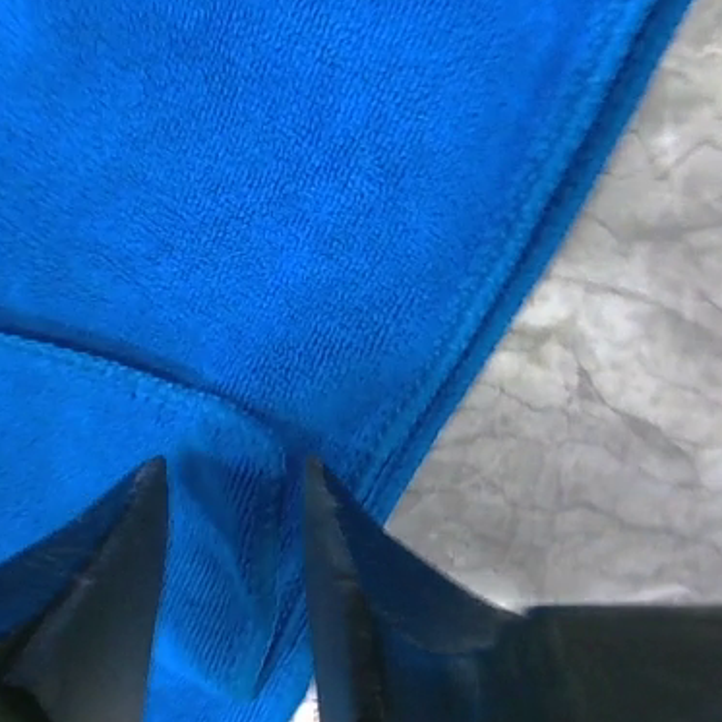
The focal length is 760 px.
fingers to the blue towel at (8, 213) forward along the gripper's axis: 4.6 cm
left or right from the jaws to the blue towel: left
